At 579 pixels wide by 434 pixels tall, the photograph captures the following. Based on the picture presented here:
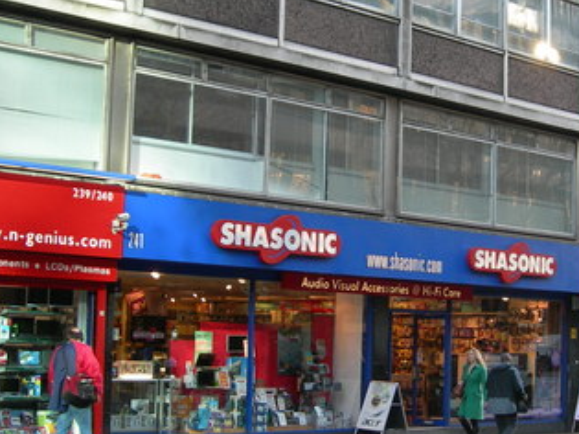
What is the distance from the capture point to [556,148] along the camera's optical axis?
23.6 metres

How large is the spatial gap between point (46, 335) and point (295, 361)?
15.5ft

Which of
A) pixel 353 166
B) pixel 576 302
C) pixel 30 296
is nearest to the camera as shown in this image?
pixel 30 296

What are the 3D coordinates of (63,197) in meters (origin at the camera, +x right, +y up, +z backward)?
(-3.15, 0.27, -15.88)

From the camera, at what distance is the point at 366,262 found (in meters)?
19.2

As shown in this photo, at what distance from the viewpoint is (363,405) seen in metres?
19.5

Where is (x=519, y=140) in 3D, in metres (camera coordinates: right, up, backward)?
(4.78, 1.59, -22.74)

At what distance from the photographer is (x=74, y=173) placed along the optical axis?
16.3 m

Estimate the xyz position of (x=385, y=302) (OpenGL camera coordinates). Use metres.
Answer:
(1.76, -1.57, -20.25)

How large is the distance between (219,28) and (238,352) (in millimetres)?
5333

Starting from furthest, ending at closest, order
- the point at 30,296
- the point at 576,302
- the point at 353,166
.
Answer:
the point at 576,302 → the point at 353,166 → the point at 30,296

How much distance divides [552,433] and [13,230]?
12831 mm

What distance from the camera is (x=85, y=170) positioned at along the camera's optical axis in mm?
16513

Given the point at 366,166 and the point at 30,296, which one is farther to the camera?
the point at 366,166

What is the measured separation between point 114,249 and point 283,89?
445 centimetres

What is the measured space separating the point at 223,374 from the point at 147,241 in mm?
3038

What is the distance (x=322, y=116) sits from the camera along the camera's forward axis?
19.4m

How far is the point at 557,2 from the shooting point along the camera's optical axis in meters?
23.7

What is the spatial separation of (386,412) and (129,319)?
4.73m

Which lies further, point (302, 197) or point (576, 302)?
point (576, 302)

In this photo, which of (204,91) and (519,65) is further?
(519,65)

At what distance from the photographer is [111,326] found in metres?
17.0

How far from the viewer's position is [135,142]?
1718 cm
